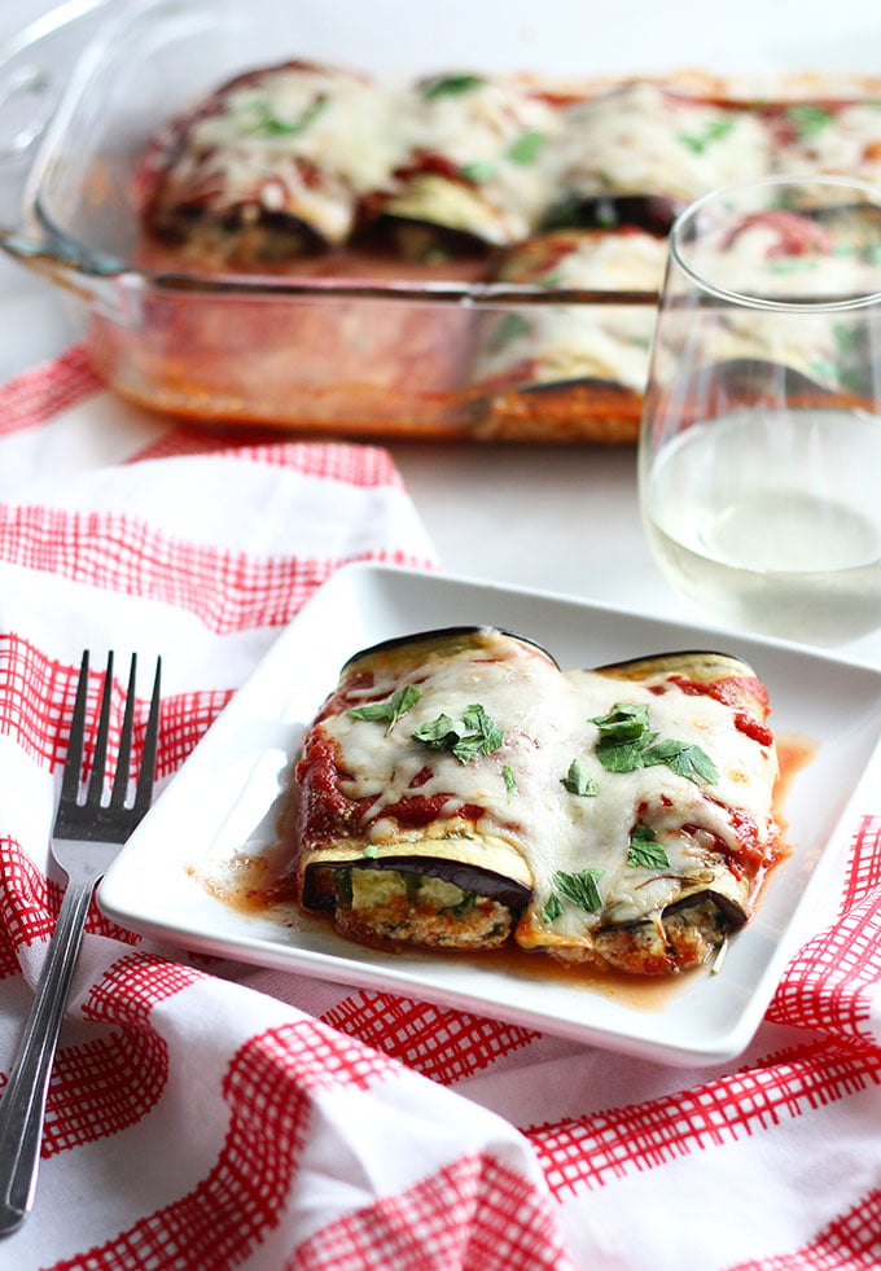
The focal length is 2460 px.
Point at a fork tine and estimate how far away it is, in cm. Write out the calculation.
Location: (149, 748)
Edge pixels: (140, 816), (160, 657)
Size in the image = √((160 − 140)² + (816 − 657)²) = 160 px
Actual size ≈ 4.3 cm
Distance from the camera = focal length × actual size / size in the image = 2460 × 4.3 / 160 = 66.1 cm
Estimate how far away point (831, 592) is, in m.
0.702
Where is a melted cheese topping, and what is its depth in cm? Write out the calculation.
Location: (542, 771)
Edge pixels: (324, 721), (771, 829)
Size in the image = √((771 − 324)² + (829 − 721)²) = 460 px
Actual size ≈ 11.2 cm
Distance from the camera = focal length × actual size / size in the image = 2460 × 11.2 / 460 = 59.9 cm
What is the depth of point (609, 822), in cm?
58.4
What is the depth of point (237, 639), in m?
0.736
